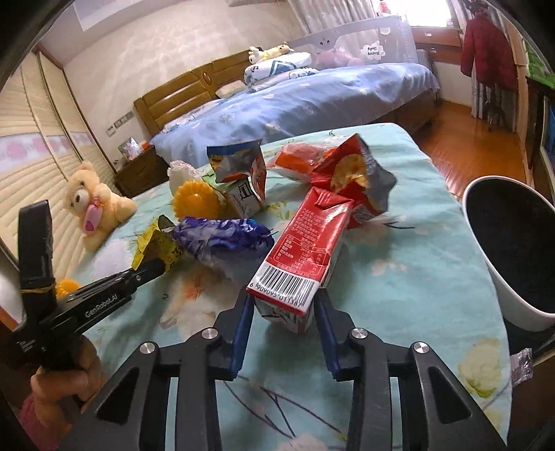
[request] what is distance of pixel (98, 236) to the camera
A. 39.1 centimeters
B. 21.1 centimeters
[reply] A
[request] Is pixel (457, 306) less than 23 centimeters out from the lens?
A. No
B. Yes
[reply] B
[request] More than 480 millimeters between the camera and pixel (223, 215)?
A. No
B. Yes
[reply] A
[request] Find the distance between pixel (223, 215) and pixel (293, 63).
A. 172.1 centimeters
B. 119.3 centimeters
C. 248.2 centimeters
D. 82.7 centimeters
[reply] A
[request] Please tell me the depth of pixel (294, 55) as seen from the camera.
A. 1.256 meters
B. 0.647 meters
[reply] A
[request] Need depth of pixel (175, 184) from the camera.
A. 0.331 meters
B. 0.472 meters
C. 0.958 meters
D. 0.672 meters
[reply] A
